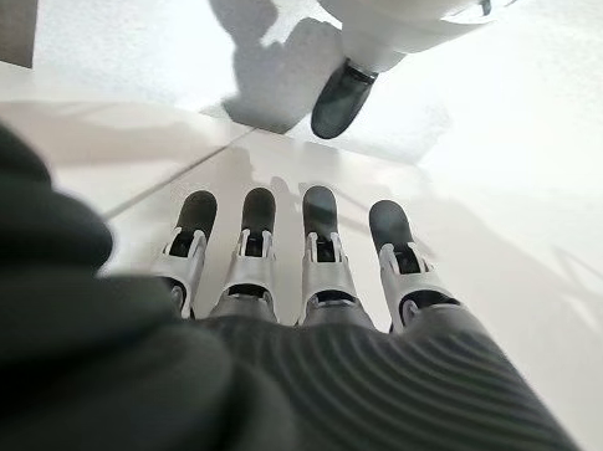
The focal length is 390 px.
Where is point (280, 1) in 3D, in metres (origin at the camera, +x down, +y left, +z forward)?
(-0.304, 0.029, 0.504)

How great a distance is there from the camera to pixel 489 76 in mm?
562

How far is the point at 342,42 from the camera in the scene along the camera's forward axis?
52.6 centimetres

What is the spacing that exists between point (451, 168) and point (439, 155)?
2.7cm

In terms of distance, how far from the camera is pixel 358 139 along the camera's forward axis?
59.1 cm

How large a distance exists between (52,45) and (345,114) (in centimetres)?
43.4

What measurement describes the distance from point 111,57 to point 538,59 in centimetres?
59.6

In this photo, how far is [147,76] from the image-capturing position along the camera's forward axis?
0.535m

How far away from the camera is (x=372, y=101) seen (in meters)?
0.571

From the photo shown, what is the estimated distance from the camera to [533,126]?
1.926ft

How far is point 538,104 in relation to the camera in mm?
577

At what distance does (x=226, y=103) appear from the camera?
1.812 feet

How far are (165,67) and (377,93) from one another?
311mm

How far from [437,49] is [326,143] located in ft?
0.646

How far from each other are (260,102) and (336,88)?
0.362ft

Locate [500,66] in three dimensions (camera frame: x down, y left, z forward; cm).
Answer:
(-22.2, -27.2, 55.8)

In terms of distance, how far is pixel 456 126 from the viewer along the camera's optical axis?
585 millimetres

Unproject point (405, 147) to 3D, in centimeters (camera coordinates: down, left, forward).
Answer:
(-11.9, -15.4, 59.5)
